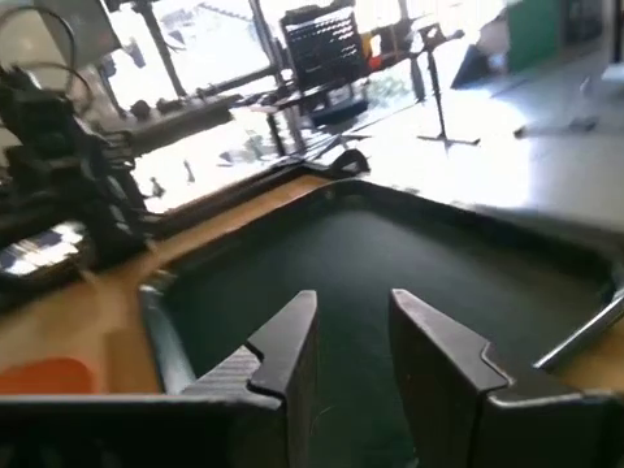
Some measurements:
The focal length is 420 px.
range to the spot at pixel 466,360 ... 3 in
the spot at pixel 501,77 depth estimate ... 175 in
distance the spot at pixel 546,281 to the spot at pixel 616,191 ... 84 in
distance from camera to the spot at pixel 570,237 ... 14 in
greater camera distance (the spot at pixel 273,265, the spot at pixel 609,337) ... the spot at pixel 273,265
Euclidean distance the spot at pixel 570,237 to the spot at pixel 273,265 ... 13 in
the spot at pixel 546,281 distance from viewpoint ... 14 in
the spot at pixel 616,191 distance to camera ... 80 in
